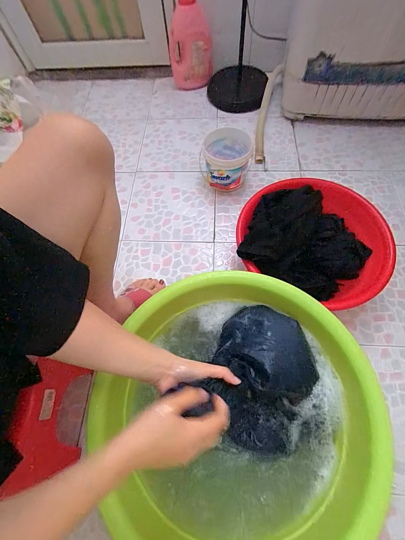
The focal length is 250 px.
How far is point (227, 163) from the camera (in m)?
0.78
